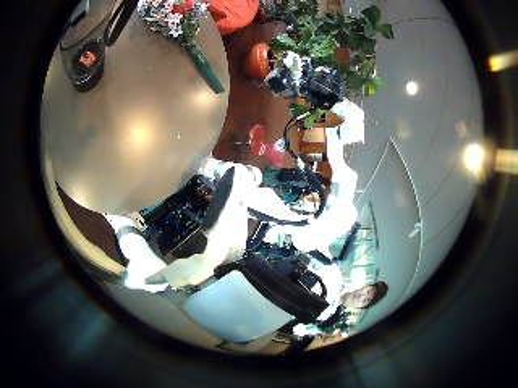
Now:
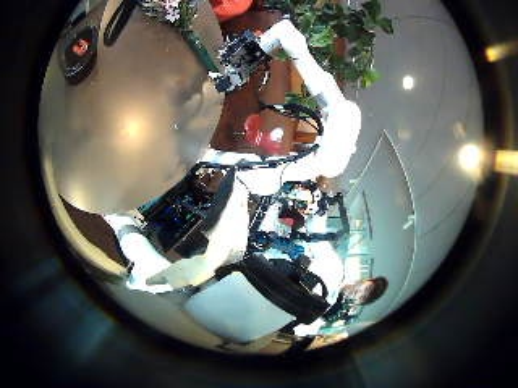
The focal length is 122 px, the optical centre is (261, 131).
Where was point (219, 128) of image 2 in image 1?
[221, 138]
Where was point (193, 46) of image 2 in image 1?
[196, 59]
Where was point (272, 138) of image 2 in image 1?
[277, 148]
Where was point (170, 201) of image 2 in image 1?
[171, 207]
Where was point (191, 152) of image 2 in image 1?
[193, 160]
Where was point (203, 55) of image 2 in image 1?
[205, 68]
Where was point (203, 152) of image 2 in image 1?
[204, 161]
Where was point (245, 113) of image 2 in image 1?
[248, 124]
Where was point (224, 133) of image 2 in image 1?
[226, 143]
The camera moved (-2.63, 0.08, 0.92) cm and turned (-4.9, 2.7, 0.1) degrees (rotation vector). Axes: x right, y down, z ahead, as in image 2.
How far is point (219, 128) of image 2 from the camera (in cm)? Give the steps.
Match in image 1: (221, 138)
Lens distortion: small
Without the rotation = (221, 138) rotated by (4.9, -2.7, -0.1) degrees = (215, 128)
Disparity in x = 215 - 219 = -4 px, too small to triangulate
Depth ~ 168.6 cm
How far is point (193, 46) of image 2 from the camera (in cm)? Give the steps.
Match in image 1: (196, 59)
Lens distortion: too large to triangulate
Depth ~ 37.5 cm
